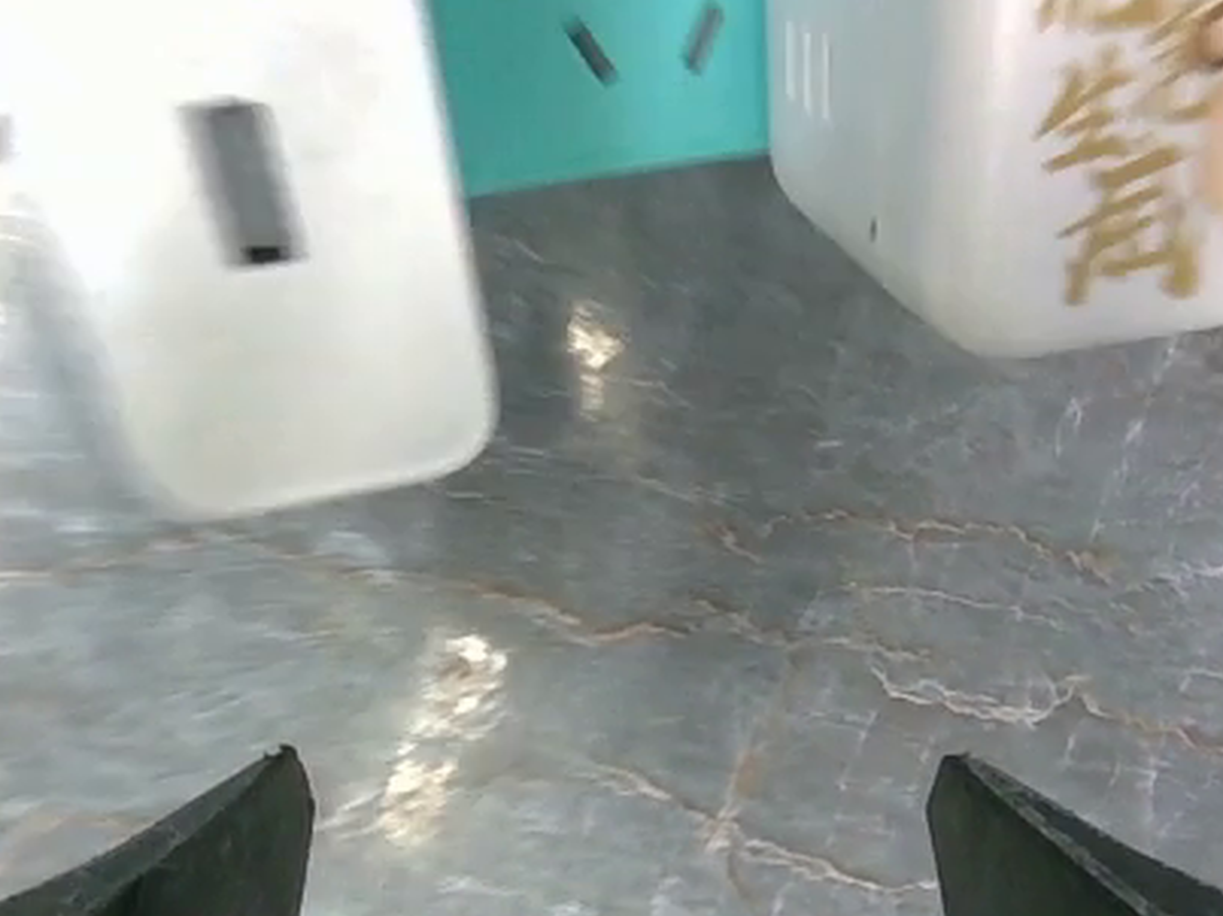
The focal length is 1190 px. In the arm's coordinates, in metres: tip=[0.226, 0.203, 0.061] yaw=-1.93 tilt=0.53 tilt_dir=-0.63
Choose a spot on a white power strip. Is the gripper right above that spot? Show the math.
White power strip: at (210, 71)
Going straight down, the gripper lands at: (570, 625)
Gap right in the image ≈ -0.034 m
Gap up in the image ≈ 0.079 m
Image right, in the arm's axes = (cos(yaw), sin(yaw)) = (cos(-1.93), sin(-1.93)) = (-0.352, -0.936)
Image up, in the arm's axes = (-sin(yaw), cos(yaw)) = (0.936, -0.352)
Move = gap right × image right + gap up × image up = -0.034 × (-0.352, -0.936) + 0.079 × (0.936, -0.352) = (0.086, 0.004) m
Target = tip + move = (0.226, 0.203) + (0.086, 0.004) = (0.312, 0.207) m
Length of the move = √(0.086² + 0.004²) = 0.086 m
Lined up (within 0.02 m)? 0.086 ≥ 0.02, so no
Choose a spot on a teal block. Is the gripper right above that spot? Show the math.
Teal block: at (596, 10)
Going straight down, the gripper lands at: (570, 625)
Gap right in the image ≈ 0.000 m
Gap up in the image ≈ 0.090 m
Image right, in the arm's axes = (cos(yaw), sin(yaw)) = (cos(-1.93), sin(-1.93)) = (-0.352, -0.936)
Image up, in the arm's axes = (-sin(yaw), cos(yaw)) = (0.936, -0.352)
Move = gap right × image right + gap up × image up = 0.000 × (-0.352, -0.936) + 0.090 × (0.936, -0.352) = (0.084, -0.032) m
Target = tip + move = (0.226, 0.203) + (0.084, -0.032) = (0.310, 0.171) m
Length of the move = √(0.084² + (-0.032)²) = 0.090 m
Lined up (within 0.02 m)? 0.090 ≥ 0.02, so no
